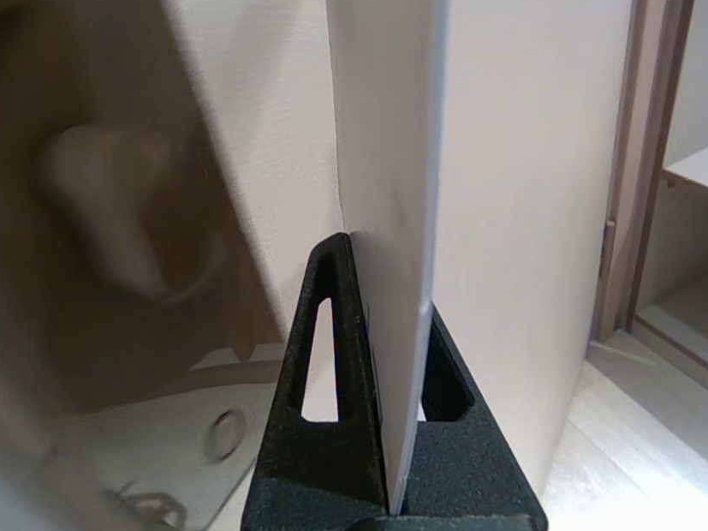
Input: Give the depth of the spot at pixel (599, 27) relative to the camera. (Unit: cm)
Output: 69.8
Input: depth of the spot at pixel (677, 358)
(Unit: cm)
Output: 112.9
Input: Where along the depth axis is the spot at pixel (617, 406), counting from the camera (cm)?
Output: 110.3
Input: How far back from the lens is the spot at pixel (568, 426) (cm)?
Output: 108.9
